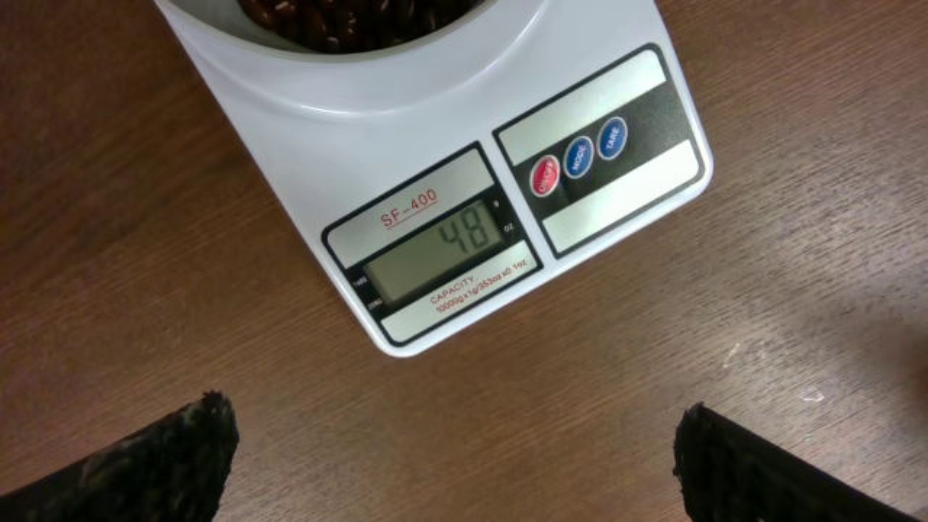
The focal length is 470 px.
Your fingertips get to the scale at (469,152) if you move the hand 0 cm right, 3 cm up and 10 cm forward.
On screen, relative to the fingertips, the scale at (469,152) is higher.
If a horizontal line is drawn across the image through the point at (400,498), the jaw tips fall above it.
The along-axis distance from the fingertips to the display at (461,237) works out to 10 cm.
